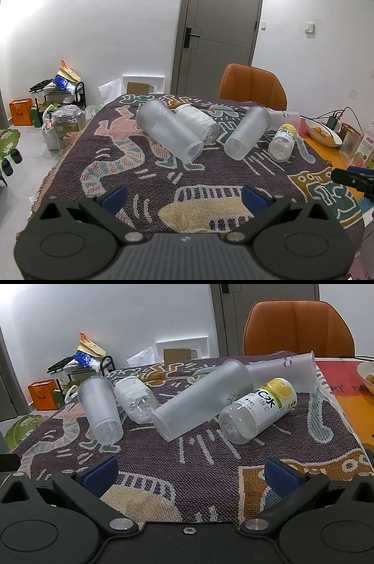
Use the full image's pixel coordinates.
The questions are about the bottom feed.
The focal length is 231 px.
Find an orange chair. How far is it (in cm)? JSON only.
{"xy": [297, 329], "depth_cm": 83.1}
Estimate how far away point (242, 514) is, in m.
0.222
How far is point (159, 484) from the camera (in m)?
0.289
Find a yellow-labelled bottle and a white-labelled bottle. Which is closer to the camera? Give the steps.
Yellow-labelled bottle: pixel (257, 409), depth ≈ 31.4 cm
White-labelled bottle: pixel (137, 400), depth ≈ 40.3 cm
Compare the depths: 31.4 < 40.3
Answer: yellow-labelled bottle
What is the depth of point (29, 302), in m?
1.867
